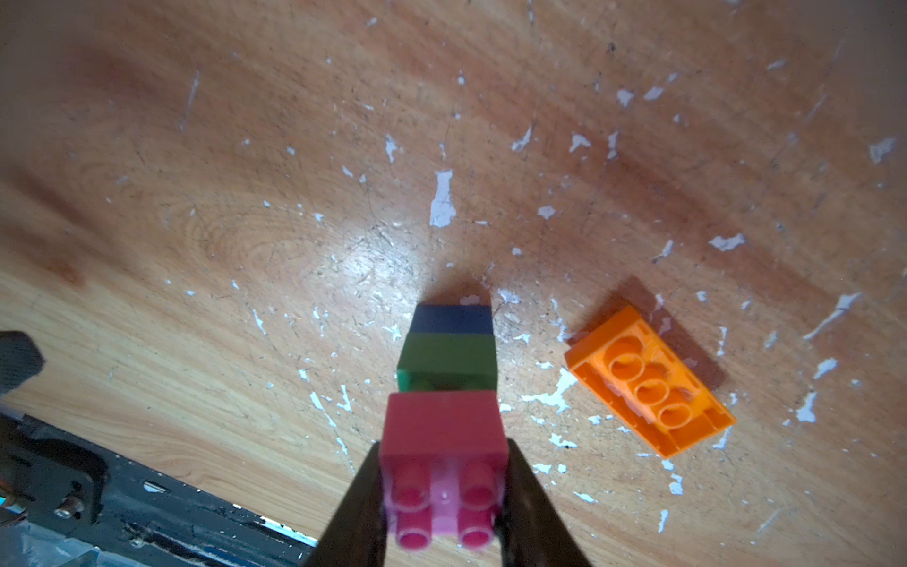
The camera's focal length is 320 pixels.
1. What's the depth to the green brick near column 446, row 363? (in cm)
Roughly 9.9 centimetres.
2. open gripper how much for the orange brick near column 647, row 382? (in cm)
Roughly 3.2 centimetres.
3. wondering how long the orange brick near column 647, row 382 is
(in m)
Roughly 0.066 metres.
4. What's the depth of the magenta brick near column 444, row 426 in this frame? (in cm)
Roughly 8.0 centimetres.
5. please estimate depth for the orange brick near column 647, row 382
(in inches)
Roughly 4.9 inches.
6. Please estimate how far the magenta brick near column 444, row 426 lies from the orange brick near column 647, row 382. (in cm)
Roughly 9.2 centimetres.
